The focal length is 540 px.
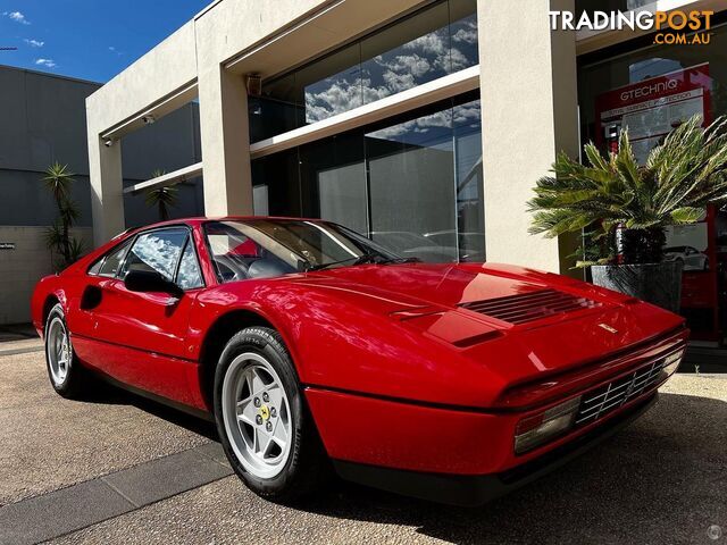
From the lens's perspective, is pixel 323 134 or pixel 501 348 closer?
pixel 501 348

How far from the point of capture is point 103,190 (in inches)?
500

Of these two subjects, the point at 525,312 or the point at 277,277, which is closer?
the point at 525,312

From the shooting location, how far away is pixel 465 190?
6.93 m

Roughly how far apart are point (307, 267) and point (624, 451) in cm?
173

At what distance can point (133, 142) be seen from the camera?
18812 mm

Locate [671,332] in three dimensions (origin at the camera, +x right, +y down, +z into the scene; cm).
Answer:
(127, 25, 223)

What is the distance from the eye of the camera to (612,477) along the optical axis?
2225 millimetres

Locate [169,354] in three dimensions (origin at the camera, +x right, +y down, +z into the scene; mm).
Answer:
(-936, 398, 2611)

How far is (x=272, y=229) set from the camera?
3.18 metres

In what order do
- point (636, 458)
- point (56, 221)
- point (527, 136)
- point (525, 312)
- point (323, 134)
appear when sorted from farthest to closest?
1. point (56, 221)
2. point (323, 134)
3. point (527, 136)
4. point (636, 458)
5. point (525, 312)

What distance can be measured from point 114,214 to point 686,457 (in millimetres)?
12920

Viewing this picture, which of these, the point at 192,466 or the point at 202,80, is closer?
the point at 192,466

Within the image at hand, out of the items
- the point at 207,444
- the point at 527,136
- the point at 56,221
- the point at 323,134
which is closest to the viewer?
the point at 207,444

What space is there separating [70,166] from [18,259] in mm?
6906

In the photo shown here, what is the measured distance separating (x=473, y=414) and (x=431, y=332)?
0.30m

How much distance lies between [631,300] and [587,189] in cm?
195

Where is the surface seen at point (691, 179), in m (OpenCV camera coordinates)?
(2.45, -0.69, 4.05)

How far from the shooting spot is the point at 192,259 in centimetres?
286

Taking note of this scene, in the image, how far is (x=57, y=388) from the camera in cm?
401

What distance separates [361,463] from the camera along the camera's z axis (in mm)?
1808

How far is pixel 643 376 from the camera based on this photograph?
205 cm

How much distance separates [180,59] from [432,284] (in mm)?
9121
